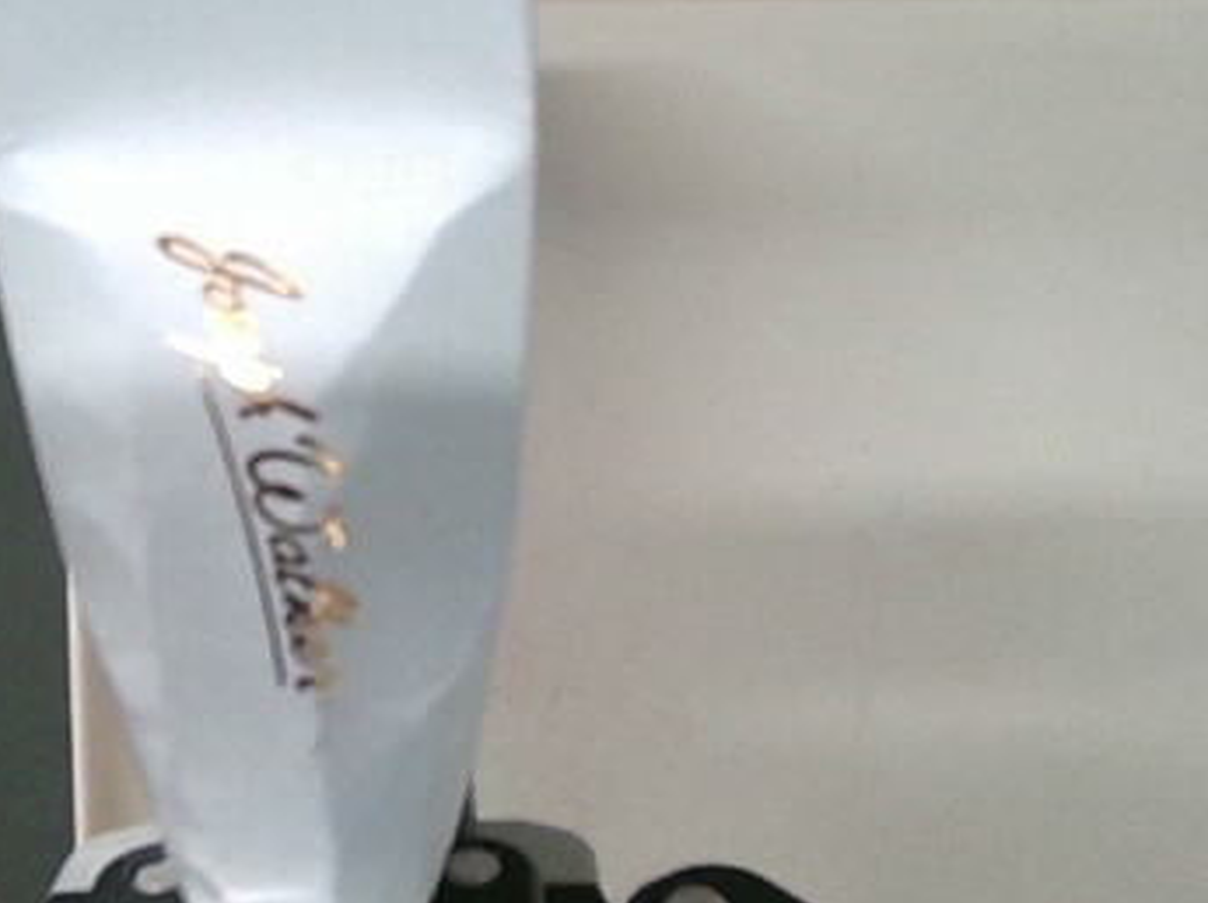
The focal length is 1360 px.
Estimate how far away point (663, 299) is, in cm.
23.6
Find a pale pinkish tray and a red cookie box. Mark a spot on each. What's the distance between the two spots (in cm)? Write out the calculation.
Pale pinkish tray: at (1059, 470), depth ≈ 23.6 cm
Red cookie box: at (264, 330), depth ≈ 9.4 cm
Difference in the image plane ≈ 12.3 cm
Depth difference = 23.6 - 9.4 = 14.2 cm
Total distance = √(difference in the image plane² + depth difference²) = √(12.3² + 14.2²) = 18.8 cm
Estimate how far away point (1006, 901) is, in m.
0.238
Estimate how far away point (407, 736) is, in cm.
9.8
